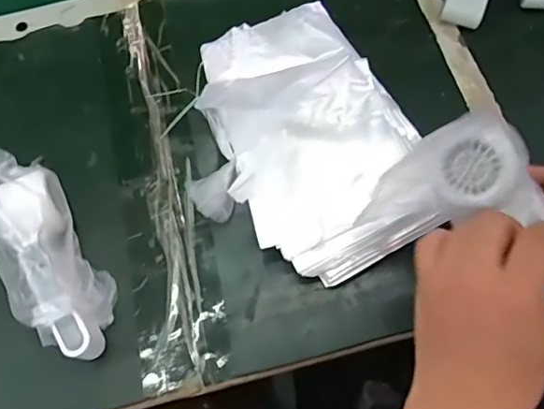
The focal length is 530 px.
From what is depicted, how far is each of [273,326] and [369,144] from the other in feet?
0.56

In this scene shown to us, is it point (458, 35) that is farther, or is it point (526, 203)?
point (458, 35)

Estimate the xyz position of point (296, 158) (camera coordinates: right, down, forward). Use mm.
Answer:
(20, -39, 438)

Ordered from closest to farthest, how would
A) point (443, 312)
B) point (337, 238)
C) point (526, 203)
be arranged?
point (443, 312)
point (526, 203)
point (337, 238)

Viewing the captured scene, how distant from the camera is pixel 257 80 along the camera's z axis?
45.7 cm

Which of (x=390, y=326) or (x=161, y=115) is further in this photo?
(x=161, y=115)

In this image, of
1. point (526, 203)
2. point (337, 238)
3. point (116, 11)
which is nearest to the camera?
point (526, 203)

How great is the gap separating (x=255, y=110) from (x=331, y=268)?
0.466ft

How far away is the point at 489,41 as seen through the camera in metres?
0.54

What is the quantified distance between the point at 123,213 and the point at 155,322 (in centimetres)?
10.6

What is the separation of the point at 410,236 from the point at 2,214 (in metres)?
0.32

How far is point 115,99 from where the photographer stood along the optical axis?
0.54 metres

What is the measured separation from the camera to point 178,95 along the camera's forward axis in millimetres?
524

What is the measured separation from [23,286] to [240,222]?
0.18 m

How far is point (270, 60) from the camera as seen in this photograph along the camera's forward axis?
48.7cm

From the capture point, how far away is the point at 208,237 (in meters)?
0.47

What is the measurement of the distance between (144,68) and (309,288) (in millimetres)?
280

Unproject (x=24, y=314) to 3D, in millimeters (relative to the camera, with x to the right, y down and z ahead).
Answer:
(-185, 81, 407)

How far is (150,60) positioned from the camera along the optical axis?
53.8cm

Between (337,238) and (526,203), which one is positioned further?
(337,238)

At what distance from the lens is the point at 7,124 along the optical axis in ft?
1.72

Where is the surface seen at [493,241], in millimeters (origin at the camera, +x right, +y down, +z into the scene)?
(126, 21, 303)

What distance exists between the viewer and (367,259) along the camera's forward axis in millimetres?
438
